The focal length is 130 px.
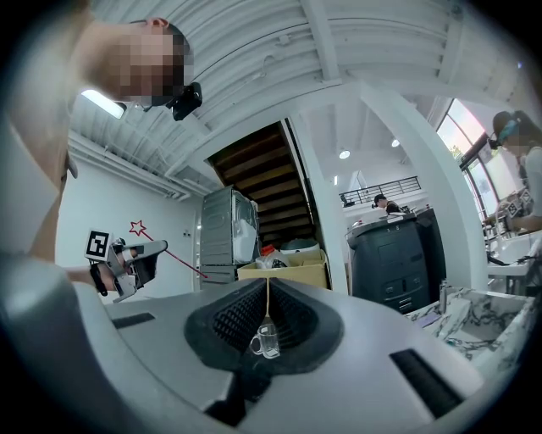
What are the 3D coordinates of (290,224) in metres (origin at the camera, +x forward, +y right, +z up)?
(2.560, 0.397, -0.175)

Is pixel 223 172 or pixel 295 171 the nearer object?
pixel 295 171

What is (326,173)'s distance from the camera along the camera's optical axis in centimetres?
605.8

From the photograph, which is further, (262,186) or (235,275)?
(262,186)

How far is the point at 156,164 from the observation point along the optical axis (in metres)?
1.840

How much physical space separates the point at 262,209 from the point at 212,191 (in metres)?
1.247

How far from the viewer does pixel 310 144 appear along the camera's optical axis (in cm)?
104.9

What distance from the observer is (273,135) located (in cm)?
157.0

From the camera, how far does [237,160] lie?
1.919 metres

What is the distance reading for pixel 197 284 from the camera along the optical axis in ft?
8.333

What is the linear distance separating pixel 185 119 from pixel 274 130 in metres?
1.149

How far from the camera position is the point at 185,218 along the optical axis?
8.835 ft

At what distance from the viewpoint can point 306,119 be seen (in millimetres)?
3884

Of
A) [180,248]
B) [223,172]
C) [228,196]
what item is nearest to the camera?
[228,196]

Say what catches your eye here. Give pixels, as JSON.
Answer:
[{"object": "cup", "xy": [263, 341]}]

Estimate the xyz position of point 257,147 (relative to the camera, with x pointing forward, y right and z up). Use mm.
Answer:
(1730, -193, 980)

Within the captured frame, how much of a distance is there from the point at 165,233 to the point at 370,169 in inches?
329.68

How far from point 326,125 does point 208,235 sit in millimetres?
5380
